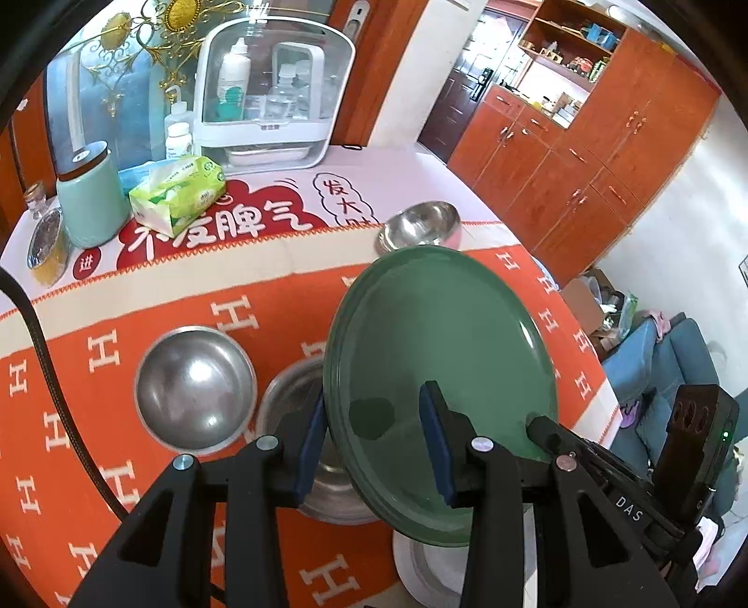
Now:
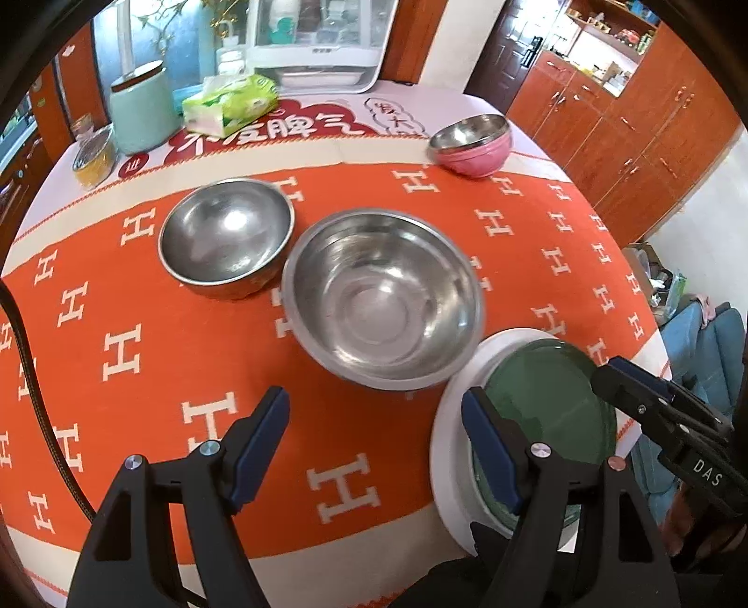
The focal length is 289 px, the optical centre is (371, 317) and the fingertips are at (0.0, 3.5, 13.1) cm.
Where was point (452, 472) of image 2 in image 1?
[412, 561]
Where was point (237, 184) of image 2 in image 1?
[196, 336]
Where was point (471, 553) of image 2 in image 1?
out of view
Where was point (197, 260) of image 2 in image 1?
[173, 420]
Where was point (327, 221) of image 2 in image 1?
[286, 376]
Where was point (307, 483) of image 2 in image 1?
[301, 580]
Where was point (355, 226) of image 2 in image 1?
[312, 378]
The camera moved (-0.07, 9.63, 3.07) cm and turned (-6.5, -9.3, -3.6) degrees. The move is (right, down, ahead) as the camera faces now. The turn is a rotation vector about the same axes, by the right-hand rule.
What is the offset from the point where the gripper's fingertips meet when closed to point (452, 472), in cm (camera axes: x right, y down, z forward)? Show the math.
In image 1: (412, 561)
Lens distortion: too large to triangulate
Estimated depth ≈ 18.4 cm
Right of the camera ≈ 5.9 cm
Down from the camera ≈ 11.4 cm
From the fingertips = (right, down, depth) − fingertips = (5.9, 11.4, 18.4) − (0.0, 3.5, 13.1) = (5.9, 7.9, 5.3) cm
Between the fingers? no
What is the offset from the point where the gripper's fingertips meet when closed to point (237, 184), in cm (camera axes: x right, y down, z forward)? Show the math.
In image 1: (196, 336)
Lens distortion: too large to triangulate
Estimated depth ≈ 21.4 cm
Right of the camera ≈ -11.8 cm
Down from the camera ≈ -11.6 cm
From the fingertips = (right, down, depth) − fingertips = (-11.8, -11.6, 21.4) − (0.0, 3.5, 13.1) = (-11.8, -15.1, 8.3) cm
Between the fingers? no
